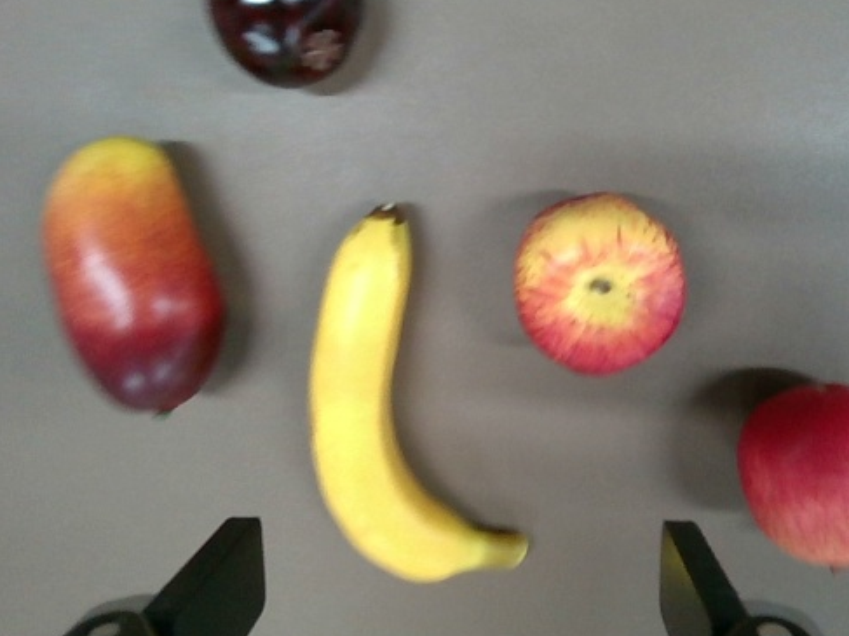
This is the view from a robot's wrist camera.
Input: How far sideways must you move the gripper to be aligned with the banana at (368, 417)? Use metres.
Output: Left by 0.051 metres.
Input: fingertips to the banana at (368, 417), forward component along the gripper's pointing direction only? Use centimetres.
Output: ~14.2 centimetres.
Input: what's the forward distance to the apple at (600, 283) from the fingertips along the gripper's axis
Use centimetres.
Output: ~10.2 centimetres.
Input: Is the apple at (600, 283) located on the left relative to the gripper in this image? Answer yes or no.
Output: No.
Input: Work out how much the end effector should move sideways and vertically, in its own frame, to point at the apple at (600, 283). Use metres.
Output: Right by 0.047 metres, then up by 0.061 metres.
